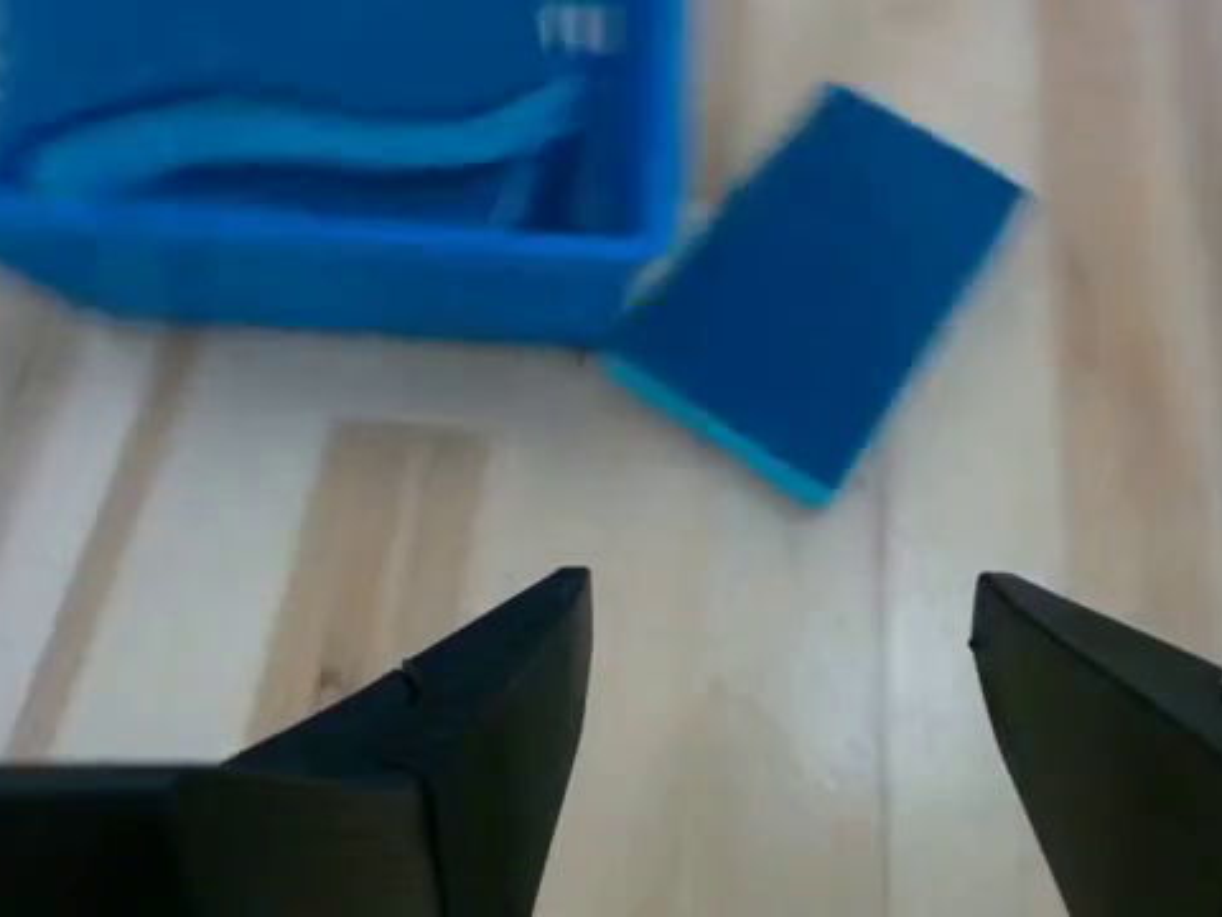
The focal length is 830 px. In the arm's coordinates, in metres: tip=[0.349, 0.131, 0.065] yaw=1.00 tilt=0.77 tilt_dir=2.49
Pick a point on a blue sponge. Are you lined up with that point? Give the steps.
Blue sponge: at (823, 289)
Going straight down, the gripper lands at: (728, 685)
Gap right in the picture ≈ 0.023 m
Gap up in the picture ≈ 0.097 m
Picture right, in the arm's axes = (cos(yaw), sin(yaw)) = (cos(1.00), sin(1.00)) = (0.540, 0.841)
Picture up, in the arm's axes = (-sin(yaw), cos(yaw)) = (-0.841, 0.540)
Move = gap right × picture right + gap up × picture up = 0.023 × (0.540, 0.841) + 0.097 × (-0.841, 0.540) = (-0.069, 0.072) m
Goal = tip + move = (0.349, 0.131) + (-0.069, 0.072) = (0.280, 0.203) m
Length of the move = √((-0.069)² + 0.072²) = 0.100 m
Lined up (within 0.02 m)? 0.100 ≥ 0.02, so no
